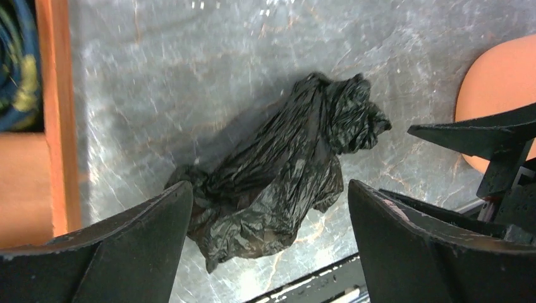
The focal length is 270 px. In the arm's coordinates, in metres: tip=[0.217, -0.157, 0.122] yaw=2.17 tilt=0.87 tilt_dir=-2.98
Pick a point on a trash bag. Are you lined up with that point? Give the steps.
Trash bag: pixel (276, 179)
Going straight down, the gripper lands at: (232, 168)
Gap right in the image ≈ 0.025 m
Gap up in the image ≈ -0.007 m
Image right, in the arm's axes = (cos(yaw), sin(yaw)) = (cos(2.17), sin(2.17)) = (-0.564, 0.826)
Image up, in the arm's axes = (-sin(yaw), cos(yaw)) = (-0.826, -0.564)
Move = gap right × image right + gap up × image up = 0.025 × (-0.564, 0.826) + (-0.007) × (-0.826, -0.564) = (-0.008, 0.025) m
Goal = tip + move = (0.217, -0.157) + (-0.008, 0.025) = (0.209, -0.132) m
Distance to move = √((-0.008)² + 0.025²) = 0.026 m
Lined up (within 0.02 m)? 0.026 ≥ 0.02, so no
